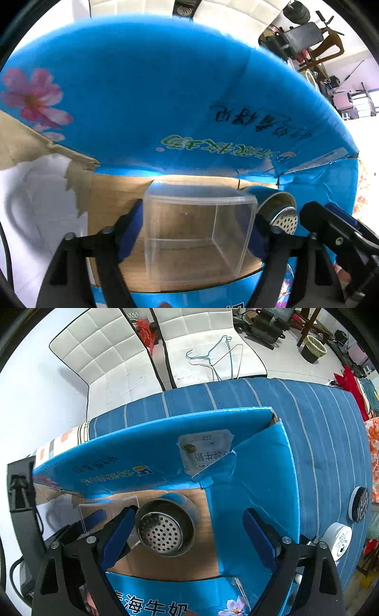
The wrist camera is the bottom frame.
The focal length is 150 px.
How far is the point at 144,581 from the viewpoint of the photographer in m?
0.183

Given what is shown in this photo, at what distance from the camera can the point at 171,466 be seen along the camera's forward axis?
13.5 centimetres

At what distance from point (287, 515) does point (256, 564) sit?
6.6 cm

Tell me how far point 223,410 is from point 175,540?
11.5cm

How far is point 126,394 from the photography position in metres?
0.557

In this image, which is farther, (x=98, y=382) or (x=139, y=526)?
(x=98, y=382)

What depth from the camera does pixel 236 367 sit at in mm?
472

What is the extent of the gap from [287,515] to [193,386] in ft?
0.657

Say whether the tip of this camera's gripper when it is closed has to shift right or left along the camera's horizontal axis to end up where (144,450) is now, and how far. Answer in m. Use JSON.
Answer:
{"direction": "left", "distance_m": 0.033}

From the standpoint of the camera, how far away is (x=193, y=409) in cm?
18.8

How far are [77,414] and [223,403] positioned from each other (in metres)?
0.958

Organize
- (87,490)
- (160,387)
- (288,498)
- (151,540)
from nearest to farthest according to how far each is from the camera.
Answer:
(288,498) < (151,540) < (87,490) < (160,387)

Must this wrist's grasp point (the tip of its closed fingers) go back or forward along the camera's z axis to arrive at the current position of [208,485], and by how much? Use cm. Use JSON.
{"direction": "forward", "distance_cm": 4.0}

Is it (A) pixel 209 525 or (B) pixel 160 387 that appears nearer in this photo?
(A) pixel 209 525

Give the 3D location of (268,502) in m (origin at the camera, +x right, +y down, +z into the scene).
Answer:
(0.057, 0.023, 0.090)

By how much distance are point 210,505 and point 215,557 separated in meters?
0.077

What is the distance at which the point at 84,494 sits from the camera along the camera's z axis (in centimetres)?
20.1

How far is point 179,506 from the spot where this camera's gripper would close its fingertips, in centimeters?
1.0

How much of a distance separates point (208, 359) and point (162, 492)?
1.958 ft

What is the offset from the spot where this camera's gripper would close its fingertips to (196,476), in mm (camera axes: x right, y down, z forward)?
(9, -29, 32)

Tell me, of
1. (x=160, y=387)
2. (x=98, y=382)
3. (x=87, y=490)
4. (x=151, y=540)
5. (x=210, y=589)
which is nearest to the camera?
(x=151, y=540)

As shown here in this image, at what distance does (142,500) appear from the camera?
0.193 metres

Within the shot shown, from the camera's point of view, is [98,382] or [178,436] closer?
[178,436]

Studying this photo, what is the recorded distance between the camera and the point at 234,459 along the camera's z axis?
0.116 m

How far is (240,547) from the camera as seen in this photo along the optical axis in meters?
0.129

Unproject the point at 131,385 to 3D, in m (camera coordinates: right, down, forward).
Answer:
(-0.257, -0.384, 0.554)

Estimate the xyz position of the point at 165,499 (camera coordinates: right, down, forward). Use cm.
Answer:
(-2.1, 2.9, 13.5)
